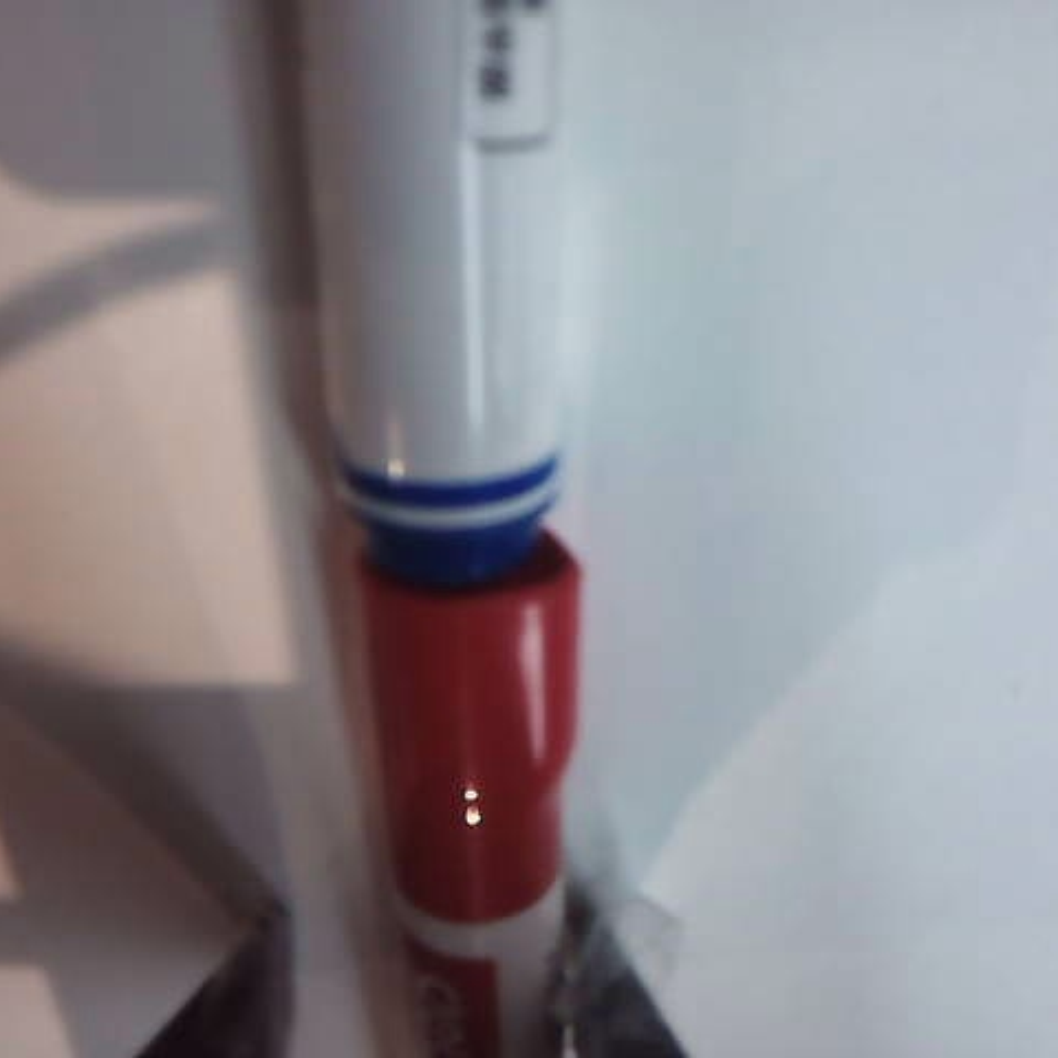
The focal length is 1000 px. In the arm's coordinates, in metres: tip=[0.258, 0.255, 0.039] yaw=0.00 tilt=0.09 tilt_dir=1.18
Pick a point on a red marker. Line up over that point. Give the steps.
Red marker: at (470, 752)
Going straight down, the gripper lands at: (439, 916)
Offset right in the image ≈ 0.004 m
Offset up in the image ≈ 0.028 m
Image right, in the arm's axes = (cos(yaw), sin(yaw)) = (cos(0.00), sin(0.00)) = (1.000, 0.000)
Image up, in the arm's axes = (-sin(yaw), cos(yaw)) = (0.000, 1.000)
Move = offset right × image right + offset up × image up = 0.004 × (1.000, 0.000) + 0.028 × (0.000, 1.000) = (0.004, 0.028) m
New position = tip + move = (0.258, 0.255) + (0.004, 0.028) = (0.262, 0.283) m
Distance to move = √(0.004² + 0.028²) = 0.028 m
Lined up already (within 0.02 m)? 0.028 ≥ 0.02, so no
